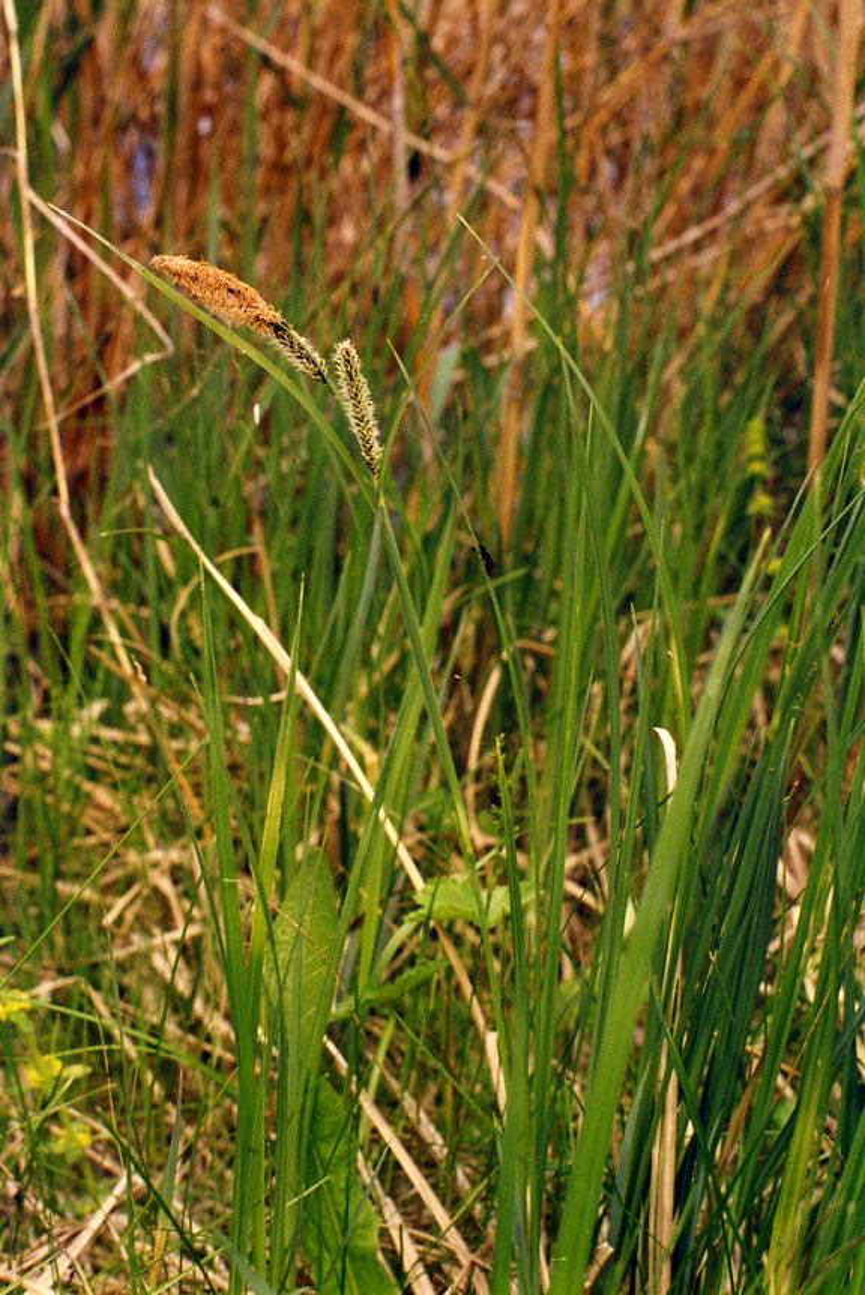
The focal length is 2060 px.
The broad green leaf at (x=304, y=947) and point (x=750, y=871) are 0.20 meters apart.
The camera is separated from point (x=756, y=847) by 0.77 meters.
Measured point to point, point (x=748, y=953) and point (x=756, y=847) are 0.04 meters apart.
The broad green leaf at (x=304, y=947) is at a depth of 0.86 meters.
The camera sees point (x=750, y=871) at a depth of 0.77 meters.
